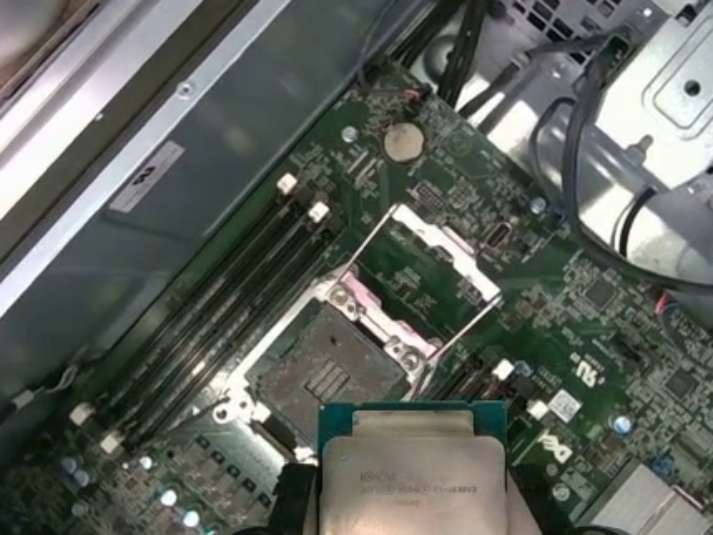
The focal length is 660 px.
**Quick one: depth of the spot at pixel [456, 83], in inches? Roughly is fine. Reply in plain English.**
The z-distance from the camera to the spot at pixel [456, 83] is 13 in.

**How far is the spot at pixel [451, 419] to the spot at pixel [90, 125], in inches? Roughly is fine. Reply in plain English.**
The actual distance between the spot at pixel [451, 419] and the spot at pixel [90, 125] is close to 5 in.

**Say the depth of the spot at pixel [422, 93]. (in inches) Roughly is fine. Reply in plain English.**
Measured from the camera, the spot at pixel [422, 93] is 13 in away.

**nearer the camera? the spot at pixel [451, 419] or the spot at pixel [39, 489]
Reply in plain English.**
Of the spot at pixel [451, 419] and the spot at pixel [39, 489], the shallower in depth is the spot at pixel [451, 419].

